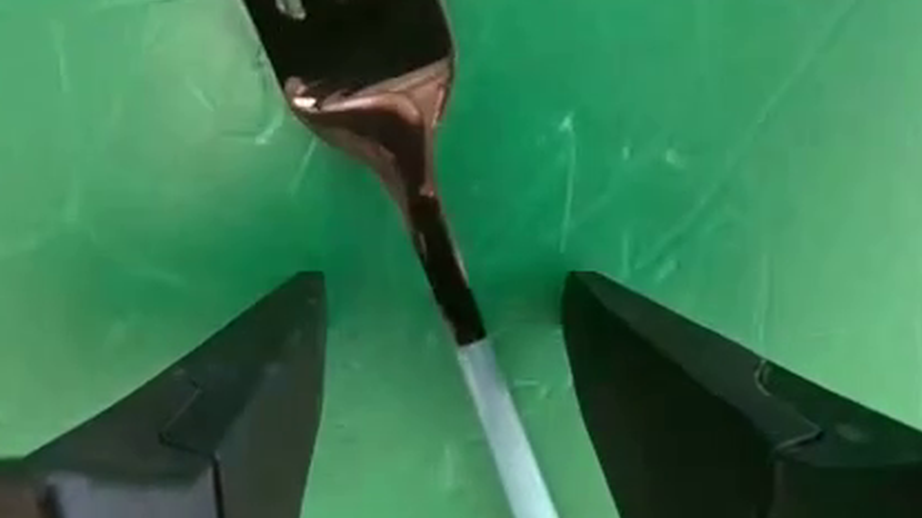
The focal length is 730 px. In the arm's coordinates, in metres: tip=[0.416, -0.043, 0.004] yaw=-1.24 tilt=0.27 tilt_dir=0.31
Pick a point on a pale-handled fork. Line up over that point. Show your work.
Pale-handled fork: pixel (361, 54)
Spot straight below the gripper: (461, 309)
Error right in the picture ≈ -0.015 m
Error up in the picture ≈ 0.038 m
Picture right, in the arm's axes = (cos(yaw), sin(yaw)) = (cos(-1.24), sin(-1.24)) = (0.325, -0.946)
Picture up, in the arm's axes = (-sin(yaw), cos(yaw)) = (0.946, 0.325)
Move = error right × picture right + error up × picture up = -0.015 × (0.325, -0.946) + 0.038 × (0.946, 0.325) = (0.031, 0.027) m
Goal = tip + move = (0.416, -0.043) + (0.031, 0.027) = (0.447, -0.016) m
Distance to move = √(0.031² + 0.027²) = 0.041 m
Lined up to begin with (within 0.02 m)? 0.041 ≥ 0.02, so no
